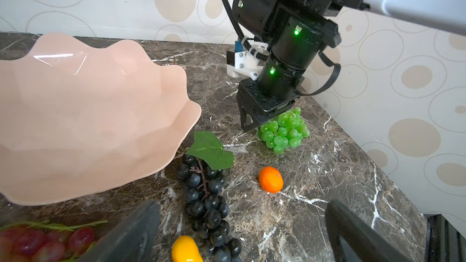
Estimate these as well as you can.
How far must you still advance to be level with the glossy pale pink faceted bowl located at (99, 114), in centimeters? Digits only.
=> 17.4
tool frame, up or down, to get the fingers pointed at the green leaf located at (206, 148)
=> down
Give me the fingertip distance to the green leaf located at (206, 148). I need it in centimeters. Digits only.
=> 17.7
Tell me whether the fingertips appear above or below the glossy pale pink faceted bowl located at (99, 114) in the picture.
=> below
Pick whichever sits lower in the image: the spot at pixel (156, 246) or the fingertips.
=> the spot at pixel (156, 246)
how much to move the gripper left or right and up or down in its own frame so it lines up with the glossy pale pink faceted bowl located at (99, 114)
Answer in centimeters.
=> left: 21.4, then down: 3.2
